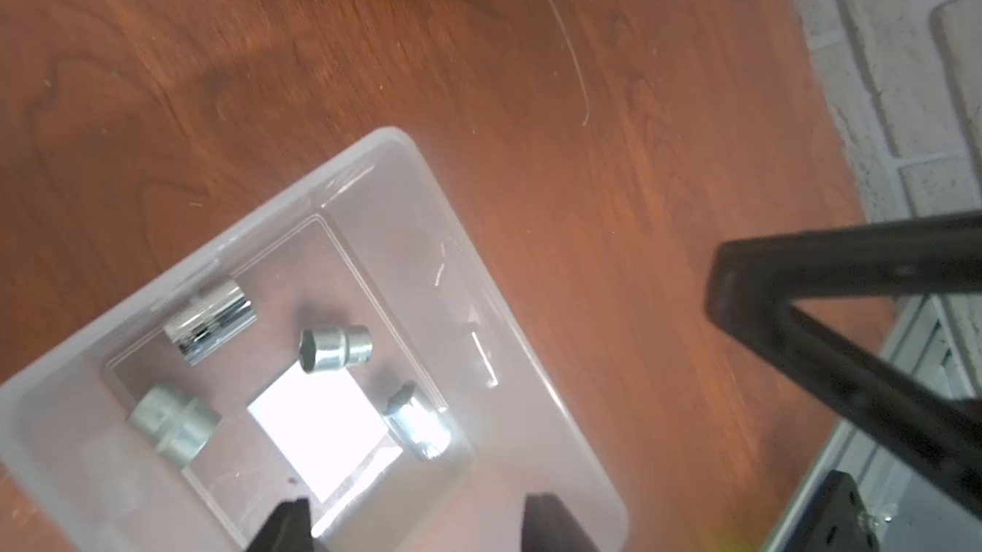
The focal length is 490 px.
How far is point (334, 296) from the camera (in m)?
0.199
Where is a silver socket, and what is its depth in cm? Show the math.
Pixel: (337, 348)
Edge pixels: (299, 350), (372, 343)
Size in the image = sqrt((372 - 299)^2 + (350 - 343)^2) = 73 px
Physical size ≈ 2.9 cm
Distance = focal length * physical size / size in the image = 490 * 2.9 / 73 = 19.5 cm
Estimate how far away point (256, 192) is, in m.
0.190
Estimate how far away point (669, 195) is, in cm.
30.4
